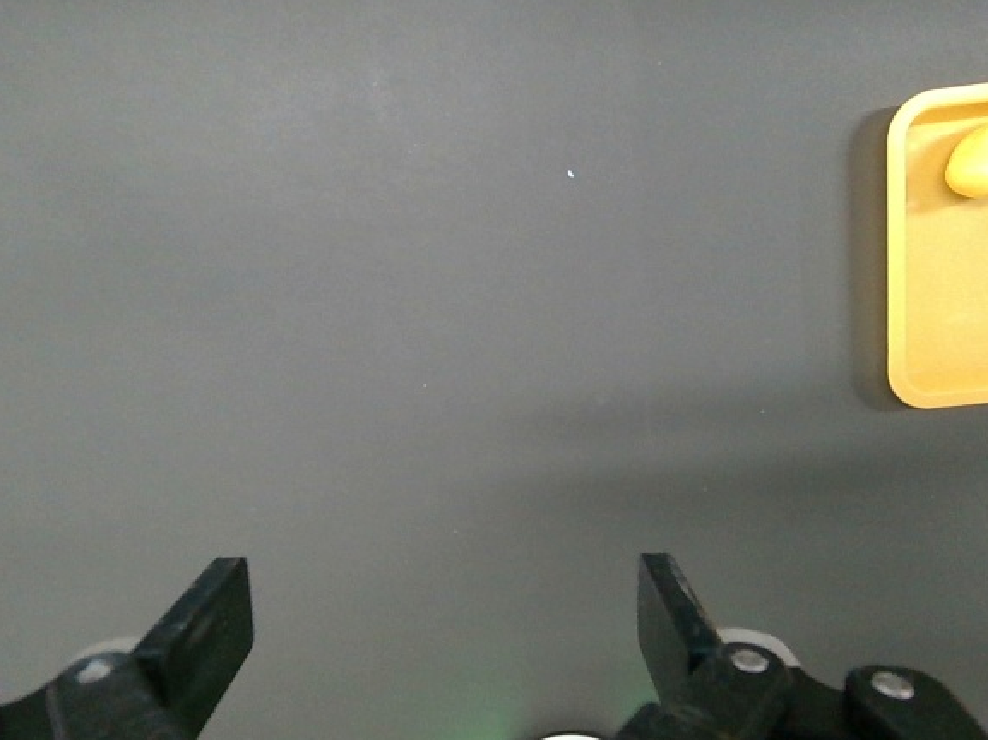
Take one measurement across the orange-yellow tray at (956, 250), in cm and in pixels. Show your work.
Actual span ≈ 25.7 cm
Edge pixels: (958, 88), (958, 403)
Span in the image = 403 - 88 = 315 px
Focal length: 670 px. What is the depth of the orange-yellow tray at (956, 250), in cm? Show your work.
Depth = focal length × actual span / span in the image = 670 × 25.7 / 315 = 54.7 cm
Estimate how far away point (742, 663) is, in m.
0.104
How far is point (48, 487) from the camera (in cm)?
63.1
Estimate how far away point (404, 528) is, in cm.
62.8
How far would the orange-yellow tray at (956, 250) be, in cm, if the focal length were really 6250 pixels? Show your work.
Depth = focal length × actual span / span in the image = 6250 × 25.7 / 315 = 509.9 cm
